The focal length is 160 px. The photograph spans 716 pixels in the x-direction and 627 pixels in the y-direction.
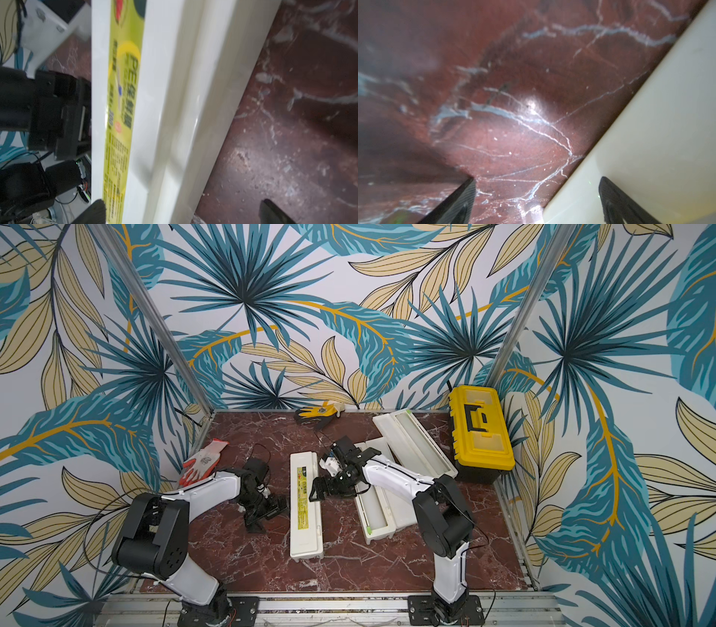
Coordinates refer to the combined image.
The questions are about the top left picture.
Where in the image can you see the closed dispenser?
(173, 83)

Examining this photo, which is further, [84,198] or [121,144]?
[84,198]

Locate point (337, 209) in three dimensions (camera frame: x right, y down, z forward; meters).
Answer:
(0.121, 0.069, 0.122)

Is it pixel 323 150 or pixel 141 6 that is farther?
pixel 323 150

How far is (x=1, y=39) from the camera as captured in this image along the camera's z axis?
1.347 feet

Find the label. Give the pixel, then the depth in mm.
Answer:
(123, 97), 102 mm

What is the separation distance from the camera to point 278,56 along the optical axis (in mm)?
129

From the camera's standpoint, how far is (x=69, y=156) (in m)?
0.138

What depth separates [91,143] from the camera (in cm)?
15.3

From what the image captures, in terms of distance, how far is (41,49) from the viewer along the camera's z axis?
6.27 inches

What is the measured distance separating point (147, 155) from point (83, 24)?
0.151 meters

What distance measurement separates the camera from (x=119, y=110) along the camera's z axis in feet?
0.353

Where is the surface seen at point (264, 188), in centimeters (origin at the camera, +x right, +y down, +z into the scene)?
(8.1, 6.7, 15.3)

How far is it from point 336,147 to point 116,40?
16.4cm

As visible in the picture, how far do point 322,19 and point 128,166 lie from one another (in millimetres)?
162

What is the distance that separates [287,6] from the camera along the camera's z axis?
0.396 feet

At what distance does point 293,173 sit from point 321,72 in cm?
7.8

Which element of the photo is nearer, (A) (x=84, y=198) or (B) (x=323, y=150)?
(B) (x=323, y=150)

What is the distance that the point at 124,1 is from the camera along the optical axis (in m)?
0.081
